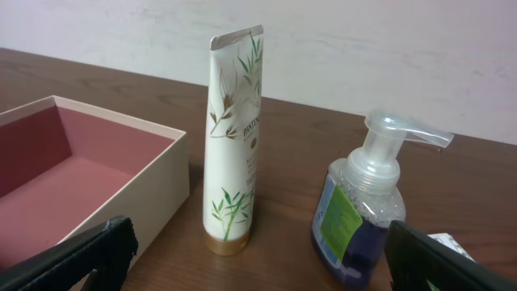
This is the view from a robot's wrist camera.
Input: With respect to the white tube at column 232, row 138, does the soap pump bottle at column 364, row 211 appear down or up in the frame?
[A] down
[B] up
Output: [A] down
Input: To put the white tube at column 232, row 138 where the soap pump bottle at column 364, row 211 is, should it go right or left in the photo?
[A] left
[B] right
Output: [B] right
